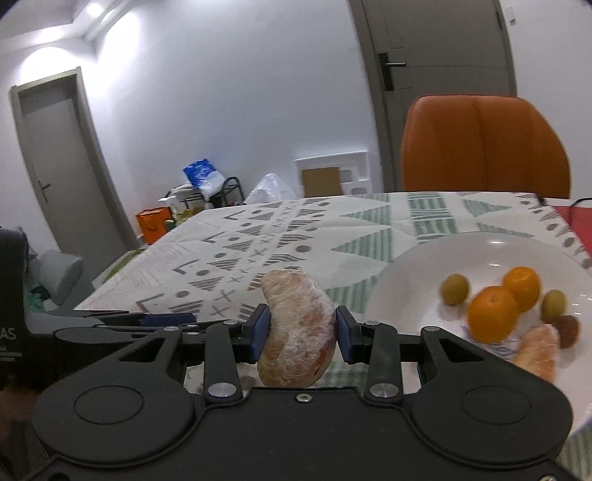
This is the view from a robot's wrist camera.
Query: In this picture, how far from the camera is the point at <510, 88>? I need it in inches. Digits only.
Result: 40.7
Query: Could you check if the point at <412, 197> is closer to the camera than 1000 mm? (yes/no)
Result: yes
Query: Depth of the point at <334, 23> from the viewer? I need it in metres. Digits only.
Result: 1.192
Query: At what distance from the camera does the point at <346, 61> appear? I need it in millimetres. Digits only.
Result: 1310
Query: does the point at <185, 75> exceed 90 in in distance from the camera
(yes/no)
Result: no
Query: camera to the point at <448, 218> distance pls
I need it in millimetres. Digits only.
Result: 328
